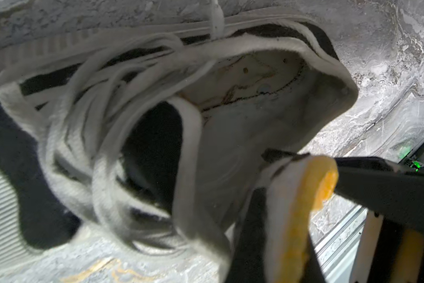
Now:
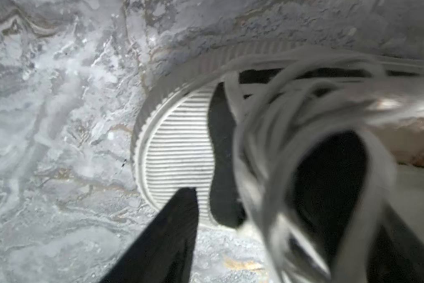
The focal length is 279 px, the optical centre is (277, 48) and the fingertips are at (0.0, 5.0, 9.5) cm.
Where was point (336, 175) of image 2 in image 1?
[157, 142]
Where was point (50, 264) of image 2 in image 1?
out of view
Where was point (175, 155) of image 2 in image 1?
out of view
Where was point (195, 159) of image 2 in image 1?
out of view
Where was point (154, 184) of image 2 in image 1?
out of view
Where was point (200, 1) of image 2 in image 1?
out of view
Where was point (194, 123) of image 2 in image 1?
out of view
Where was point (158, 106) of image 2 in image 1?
out of view
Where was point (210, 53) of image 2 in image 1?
out of view
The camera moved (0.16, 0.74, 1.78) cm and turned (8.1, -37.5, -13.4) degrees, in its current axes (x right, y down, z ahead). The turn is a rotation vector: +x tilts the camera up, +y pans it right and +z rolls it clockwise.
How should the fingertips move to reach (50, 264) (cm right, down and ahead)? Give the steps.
In image 1: out of view, so can't triangulate
Depth by eye ~ 19.9 cm
Right of the camera ~ -16.2 cm
Down from the camera ~ 14.4 cm
From the fingertips = (right, down, depth) - fingertips = (-16.2, 14.4, 19.9) - (0.0, 5.0, 9.5) = (-16.2, 9.4, 10.4) cm
If I closed now, would that point be between the fingertips? no
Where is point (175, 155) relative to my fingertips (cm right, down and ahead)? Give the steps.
In image 1: out of view, so can't triangulate
Depth by eye ~ 15.4 cm
Right of the camera ~ -5.6 cm
Down from the camera ~ 5.5 cm
From the fingertips = (right, down, depth) - fingertips = (-5.6, 5.5, 15.4) - (0.0, 5.0, 9.5) = (-5.6, 0.5, 5.9) cm
If I closed now, would that point be between the fingertips? no
